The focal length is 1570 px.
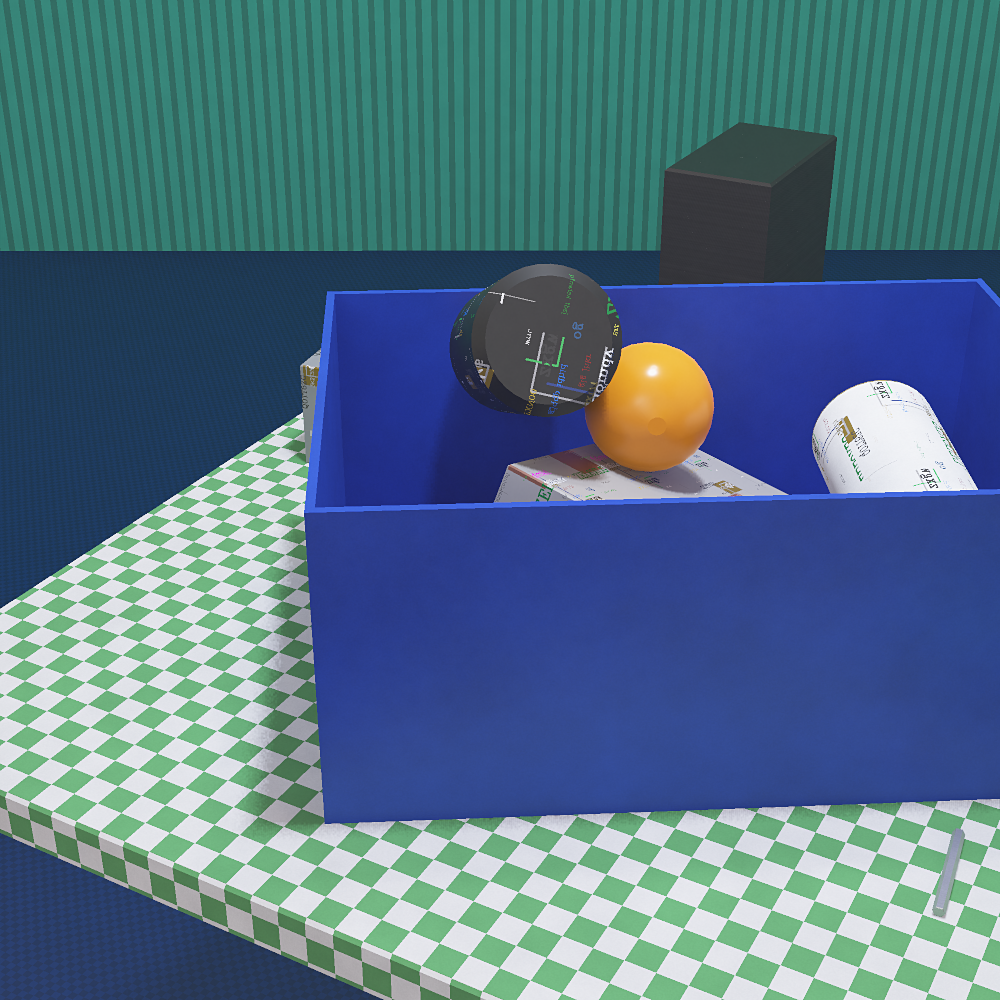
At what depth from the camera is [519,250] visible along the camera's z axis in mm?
3742

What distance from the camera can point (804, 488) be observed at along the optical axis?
0.97 metres

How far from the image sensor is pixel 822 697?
0.73 metres

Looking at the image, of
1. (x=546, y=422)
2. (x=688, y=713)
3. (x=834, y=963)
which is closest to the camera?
(x=834, y=963)

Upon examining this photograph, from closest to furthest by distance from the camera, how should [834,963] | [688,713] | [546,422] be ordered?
[834,963]
[688,713]
[546,422]

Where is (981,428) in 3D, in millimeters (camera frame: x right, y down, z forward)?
(279, -41, 911)

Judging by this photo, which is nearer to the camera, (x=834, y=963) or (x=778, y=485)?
(x=834, y=963)

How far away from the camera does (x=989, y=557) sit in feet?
2.30

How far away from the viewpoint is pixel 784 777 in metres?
0.75

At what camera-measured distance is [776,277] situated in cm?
235.1

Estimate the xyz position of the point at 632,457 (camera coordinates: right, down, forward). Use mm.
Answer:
(68, -22, 802)

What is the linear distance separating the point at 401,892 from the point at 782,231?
1.77 meters

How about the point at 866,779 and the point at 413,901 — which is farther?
the point at 866,779

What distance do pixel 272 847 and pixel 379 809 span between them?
53mm

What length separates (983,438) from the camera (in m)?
0.91

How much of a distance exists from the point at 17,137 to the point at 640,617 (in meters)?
3.25

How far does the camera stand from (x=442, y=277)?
3583mm

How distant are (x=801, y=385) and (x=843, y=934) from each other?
0.36m

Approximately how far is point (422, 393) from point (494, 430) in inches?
1.95

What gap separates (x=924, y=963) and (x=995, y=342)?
37.0 cm

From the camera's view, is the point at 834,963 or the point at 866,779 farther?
the point at 866,779

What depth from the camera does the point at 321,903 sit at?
2.307ft

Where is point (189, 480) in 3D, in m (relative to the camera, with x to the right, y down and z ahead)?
(-0.536, -0.034, 2.714)
